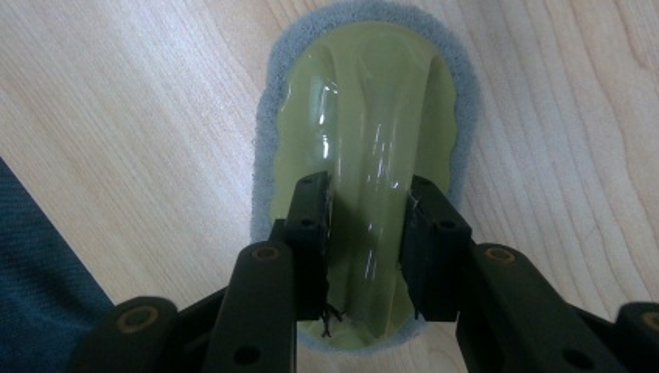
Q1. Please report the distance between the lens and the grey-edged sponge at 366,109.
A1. The camera is 8.5 cm from the grey-edged sponge at 366,109.

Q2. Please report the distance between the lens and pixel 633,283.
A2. The camera is 15.8 cm from pixel 633,283.

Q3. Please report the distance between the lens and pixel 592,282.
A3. The camera is 15.8 cm from pixel 592,282.

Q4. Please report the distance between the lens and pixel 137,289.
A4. The camera is 16.1 cm from pixel 137,289.

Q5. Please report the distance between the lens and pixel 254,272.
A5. The camera is 6.5 cm from pixel 254,272.

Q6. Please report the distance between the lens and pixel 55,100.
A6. The camera is 14.1 cm from pixel 55,100.

